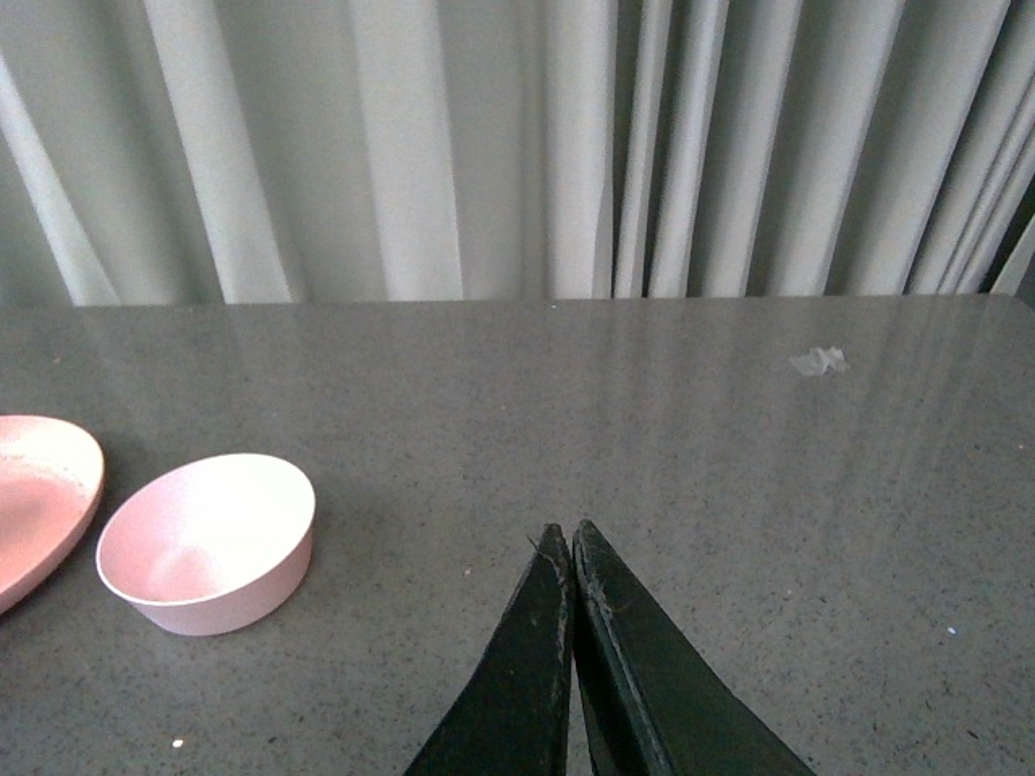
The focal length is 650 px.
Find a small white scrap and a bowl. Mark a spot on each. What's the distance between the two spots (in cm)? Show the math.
Small white scrap: pixel (814, 364), depth: about 61.7 cm
Bowl: pixel (206, 548), depth: about 41.1 cm
Gap across the image: about 50.2 cm
Depth gap = 61.7 - 41.1 = 20.6 cm
Total distance = sqrt(gap across the image^2 + depth gap^2) = sqrt(50.2^2 + 20.6^2) = 54.3 cm
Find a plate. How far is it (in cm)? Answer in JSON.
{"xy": [52, 461], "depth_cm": 47.8}
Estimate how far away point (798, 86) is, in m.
0.601
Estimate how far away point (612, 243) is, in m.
0.686
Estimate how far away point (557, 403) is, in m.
0.560
